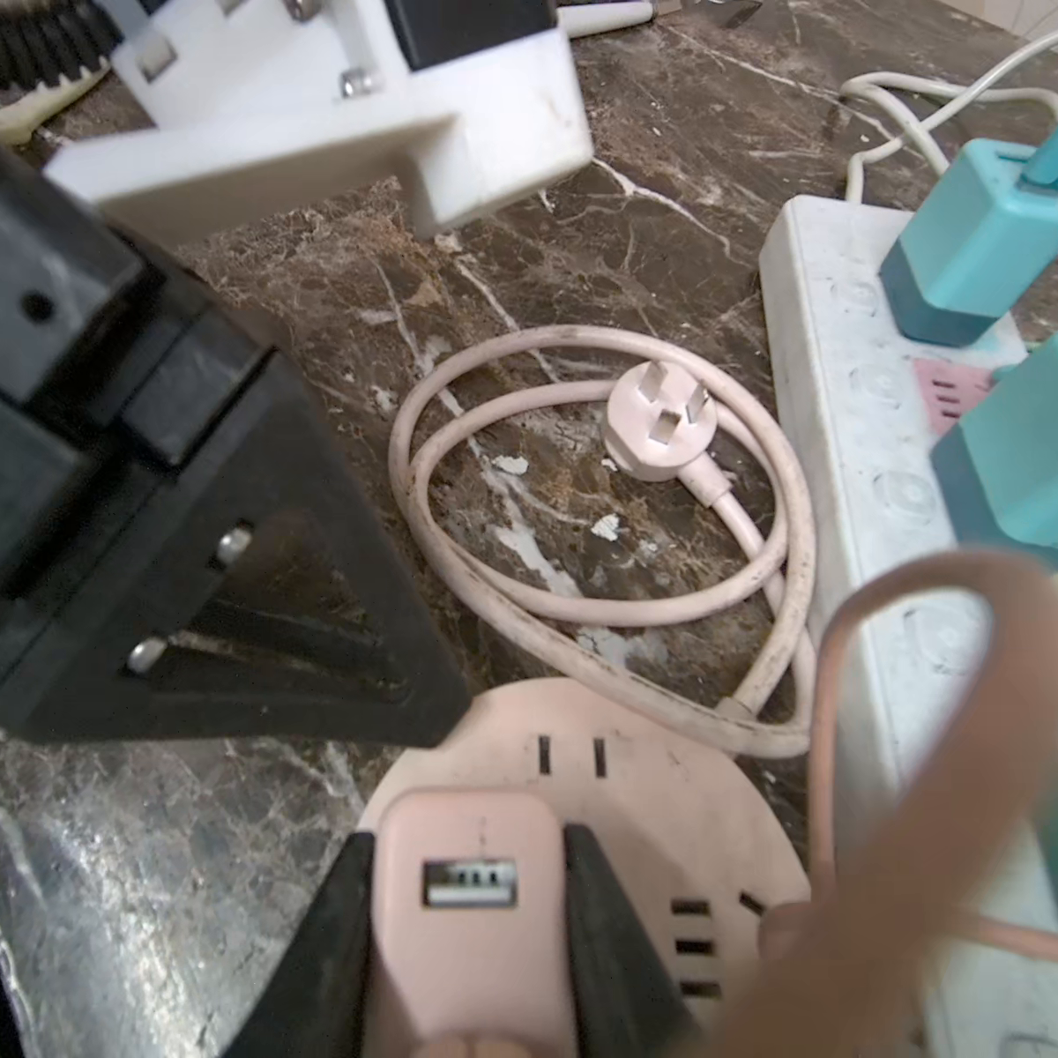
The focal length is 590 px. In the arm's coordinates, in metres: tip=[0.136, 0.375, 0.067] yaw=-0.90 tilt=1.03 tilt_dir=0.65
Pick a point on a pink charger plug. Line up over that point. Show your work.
Pink charger plug: pixel (450, 971)
Going straight down, the gripper lands at: (464, 860)
Gap right in the image ≈ -0.002 m
Gap up in the image ≈ -0.012 m
Image right, in the arm's axes = (cos(yaw), sin(yaw)) = (cos(-0.90), sin(-0.90)) = (0.622, -0.783)
Image up, in the arm's axes = (-sin(yaw), cos(yaw)) = (0.783, 0.622)
Move = gap right × image right + gap up × image up = -0.002 × (0.622, -0.783) + (-0.012) × (0.783, 0.622) = (-0.011, -0.006) m
New position = tip + move = (0.136, 0.375) + (-0.011, -0.006) = (0.125, 0.369) m
Length of the move = √((-0.011)² + (-0.006)²) = 0.013 m
Lined up already (within 0.02 m)? 0.013 < 0.02, so yes
